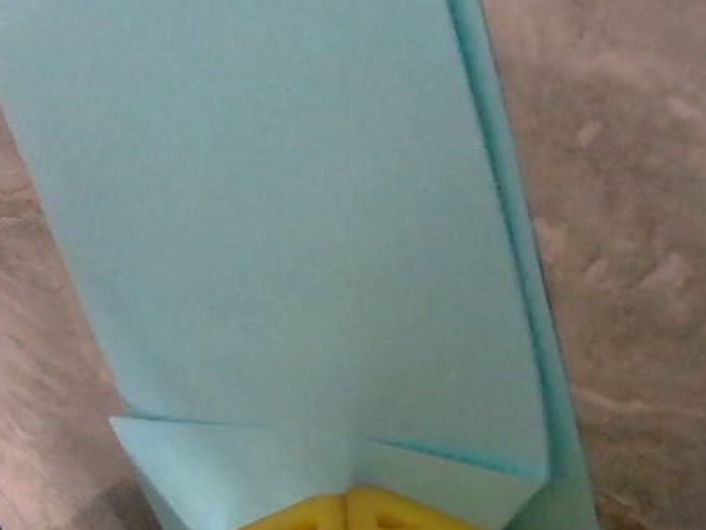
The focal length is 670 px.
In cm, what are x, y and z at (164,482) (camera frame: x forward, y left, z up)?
(13.8, 4.0, -4.6)

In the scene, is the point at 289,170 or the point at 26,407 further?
the point at 26,407

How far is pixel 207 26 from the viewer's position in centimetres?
8.4

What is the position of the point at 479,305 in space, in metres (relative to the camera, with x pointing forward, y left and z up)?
(0.069, -0.013, -0.004)

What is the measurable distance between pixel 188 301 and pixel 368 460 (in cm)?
4.0

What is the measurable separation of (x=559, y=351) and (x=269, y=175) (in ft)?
0.135

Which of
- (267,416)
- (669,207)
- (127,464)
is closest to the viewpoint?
(669,207)

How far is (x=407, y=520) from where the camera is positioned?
81mm

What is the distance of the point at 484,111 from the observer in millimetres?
63

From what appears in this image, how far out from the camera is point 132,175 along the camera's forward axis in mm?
108

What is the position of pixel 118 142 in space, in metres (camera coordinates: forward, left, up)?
(0.108, 0.038, 0.020)

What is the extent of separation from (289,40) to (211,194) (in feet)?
0.092

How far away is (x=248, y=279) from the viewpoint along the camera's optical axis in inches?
3.73

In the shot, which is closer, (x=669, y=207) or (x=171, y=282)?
(x=669, y=207)

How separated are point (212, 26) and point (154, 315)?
56 millimetres

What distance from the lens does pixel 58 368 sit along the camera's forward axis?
0.545ft

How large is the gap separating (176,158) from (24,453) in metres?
0.165

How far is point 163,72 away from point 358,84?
0.118ft

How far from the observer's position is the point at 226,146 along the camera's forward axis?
0.290 ft

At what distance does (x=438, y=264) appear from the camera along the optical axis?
0.071m

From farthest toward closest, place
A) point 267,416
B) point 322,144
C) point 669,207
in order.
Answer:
point 267,416 → point 322,144 → point 669,207

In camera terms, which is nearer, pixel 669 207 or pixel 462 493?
pixel 669 207

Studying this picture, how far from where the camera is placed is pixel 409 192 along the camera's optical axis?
70 mm
